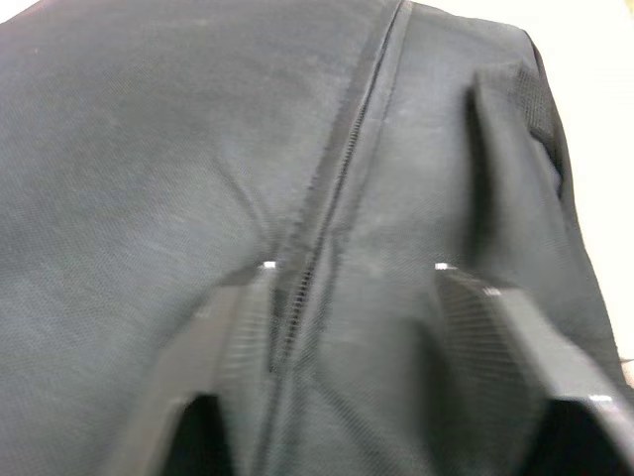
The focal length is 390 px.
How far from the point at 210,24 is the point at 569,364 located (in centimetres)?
17.4

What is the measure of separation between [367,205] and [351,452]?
0.224 feet

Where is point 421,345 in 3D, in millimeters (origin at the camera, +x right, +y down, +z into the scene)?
(27, 28, 101)

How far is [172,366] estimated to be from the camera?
0.213ft

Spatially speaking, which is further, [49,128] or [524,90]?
[524,90]

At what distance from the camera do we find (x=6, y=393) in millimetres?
77

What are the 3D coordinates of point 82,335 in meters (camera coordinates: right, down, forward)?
(-0.052, 0.022, 0.085)

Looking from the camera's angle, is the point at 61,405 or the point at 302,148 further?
the point at 302,148

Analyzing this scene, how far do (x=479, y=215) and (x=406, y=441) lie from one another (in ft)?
0.242

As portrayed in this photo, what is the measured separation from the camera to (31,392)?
0.078 metres

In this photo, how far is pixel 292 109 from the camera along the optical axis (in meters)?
0.137

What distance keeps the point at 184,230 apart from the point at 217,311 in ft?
0.113

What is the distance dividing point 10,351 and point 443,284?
98 mm

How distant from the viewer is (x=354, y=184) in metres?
0.124

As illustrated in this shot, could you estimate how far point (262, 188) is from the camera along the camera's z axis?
4.50 inches

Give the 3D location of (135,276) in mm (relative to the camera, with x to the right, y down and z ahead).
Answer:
(-44, 9, 94)

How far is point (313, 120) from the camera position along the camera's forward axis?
0.137 meters

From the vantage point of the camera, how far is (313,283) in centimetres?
10.3

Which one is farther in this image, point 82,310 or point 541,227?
point 541,227

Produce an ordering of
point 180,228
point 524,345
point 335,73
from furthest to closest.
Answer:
point 335,73 → point 180,228 → point 524,345

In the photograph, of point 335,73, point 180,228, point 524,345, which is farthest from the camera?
point 335,73

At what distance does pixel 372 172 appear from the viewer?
130 millimetres

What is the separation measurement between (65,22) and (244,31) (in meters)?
0.070
